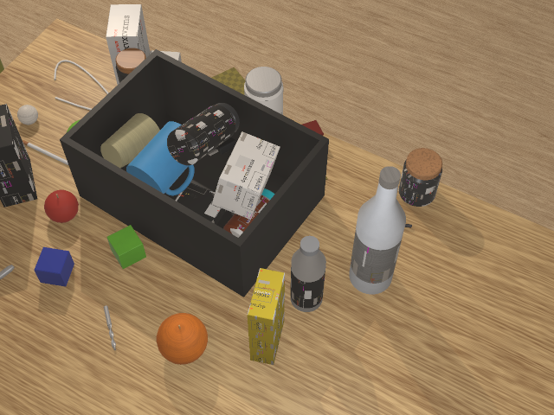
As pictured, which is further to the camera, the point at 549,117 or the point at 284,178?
the point at 549,117

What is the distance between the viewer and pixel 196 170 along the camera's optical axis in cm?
154.2

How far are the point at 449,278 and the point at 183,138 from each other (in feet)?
1.724

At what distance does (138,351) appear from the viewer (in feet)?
4.393

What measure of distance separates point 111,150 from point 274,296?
441 mm

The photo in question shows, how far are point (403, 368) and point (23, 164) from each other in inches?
29.71

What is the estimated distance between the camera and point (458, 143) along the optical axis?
2.432 metres

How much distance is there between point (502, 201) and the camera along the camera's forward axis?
2311mm

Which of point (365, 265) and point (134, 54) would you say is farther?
point (134, 54)

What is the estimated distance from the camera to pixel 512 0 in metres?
2.784

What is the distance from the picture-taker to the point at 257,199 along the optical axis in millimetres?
1347

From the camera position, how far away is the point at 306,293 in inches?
52.06

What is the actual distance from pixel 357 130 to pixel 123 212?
116.9cm

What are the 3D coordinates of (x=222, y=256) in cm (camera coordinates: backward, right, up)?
(-131.8, -8.9, -8.0)

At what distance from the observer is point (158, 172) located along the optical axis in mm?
1384

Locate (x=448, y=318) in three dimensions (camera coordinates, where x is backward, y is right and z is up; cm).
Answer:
(-137.2, 29.3, -19.0)

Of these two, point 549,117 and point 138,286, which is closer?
point 138,286
